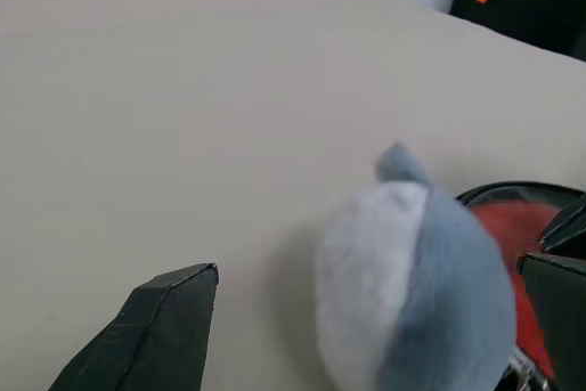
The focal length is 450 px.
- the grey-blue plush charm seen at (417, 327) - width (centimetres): 7
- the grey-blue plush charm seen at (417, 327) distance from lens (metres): 0.12
